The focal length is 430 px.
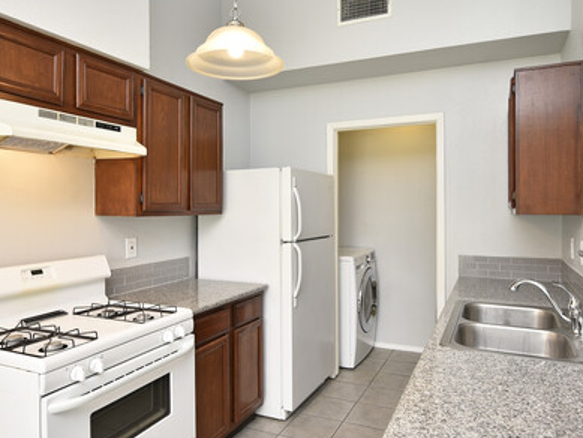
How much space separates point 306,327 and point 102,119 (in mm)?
1944

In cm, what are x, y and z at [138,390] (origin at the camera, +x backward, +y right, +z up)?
(-196, -66, -75)

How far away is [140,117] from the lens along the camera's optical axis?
2.49 meters

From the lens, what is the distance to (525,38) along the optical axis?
2814mm

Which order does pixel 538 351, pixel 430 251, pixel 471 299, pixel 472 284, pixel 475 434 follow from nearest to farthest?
1. pixel 475 434
2. pixel 538 351
3. pixel 471 299
4. pixel 472 284
5. pixel 430 251

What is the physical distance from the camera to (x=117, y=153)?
235cm

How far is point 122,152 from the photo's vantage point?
223 cm

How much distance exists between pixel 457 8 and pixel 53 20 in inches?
98.3

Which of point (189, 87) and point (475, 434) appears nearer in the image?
point (475, 434)

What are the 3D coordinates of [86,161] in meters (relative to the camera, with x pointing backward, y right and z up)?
(-2.55, -1.16, 0.33)

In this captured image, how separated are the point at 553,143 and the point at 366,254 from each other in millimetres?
2298

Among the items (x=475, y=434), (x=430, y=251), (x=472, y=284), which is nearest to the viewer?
(x=475, y=434)

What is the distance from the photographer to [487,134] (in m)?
3.26

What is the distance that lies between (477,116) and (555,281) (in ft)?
4.47

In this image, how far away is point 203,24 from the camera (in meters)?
3.58

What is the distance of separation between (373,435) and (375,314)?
176 cm

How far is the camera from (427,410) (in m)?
1.14

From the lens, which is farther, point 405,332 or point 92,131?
point 405,332

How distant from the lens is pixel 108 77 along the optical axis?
2.28m

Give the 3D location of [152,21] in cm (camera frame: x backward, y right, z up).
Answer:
(-302, -94, 135)

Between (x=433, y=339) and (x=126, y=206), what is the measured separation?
1.80 m

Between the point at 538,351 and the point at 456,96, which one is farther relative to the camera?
the point at 456,96

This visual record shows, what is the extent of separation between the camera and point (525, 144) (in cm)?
222
